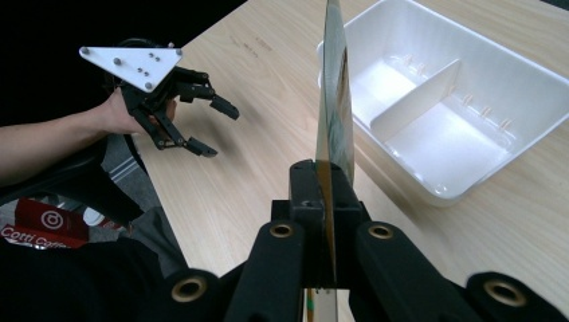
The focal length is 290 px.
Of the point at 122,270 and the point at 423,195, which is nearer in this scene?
the point at 423,195

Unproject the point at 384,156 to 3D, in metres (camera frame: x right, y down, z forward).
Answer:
(0.124, -0.006, 0.361)

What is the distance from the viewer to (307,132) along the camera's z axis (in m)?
0.414

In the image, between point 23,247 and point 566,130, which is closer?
point 566,130

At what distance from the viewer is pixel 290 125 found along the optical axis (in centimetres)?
42.8

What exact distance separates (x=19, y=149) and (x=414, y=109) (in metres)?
0.547

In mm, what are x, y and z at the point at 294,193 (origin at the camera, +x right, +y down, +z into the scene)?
(3, 10, 88)

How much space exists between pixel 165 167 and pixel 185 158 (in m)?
0.036

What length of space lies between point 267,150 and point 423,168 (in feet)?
0.669

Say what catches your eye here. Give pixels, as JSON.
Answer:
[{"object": "pouch", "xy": [333, 114]}, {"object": "tray", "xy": [435, 192]}]

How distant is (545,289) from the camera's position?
26.5 centimetres

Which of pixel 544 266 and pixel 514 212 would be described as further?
pixel 514 212

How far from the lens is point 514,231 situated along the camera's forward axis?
291 mm

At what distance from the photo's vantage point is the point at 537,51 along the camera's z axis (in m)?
0.371

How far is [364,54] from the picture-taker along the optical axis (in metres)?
0.406

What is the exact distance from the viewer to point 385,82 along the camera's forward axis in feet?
1.349

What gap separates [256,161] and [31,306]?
0.322 meters

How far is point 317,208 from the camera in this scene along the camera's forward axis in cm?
8.0
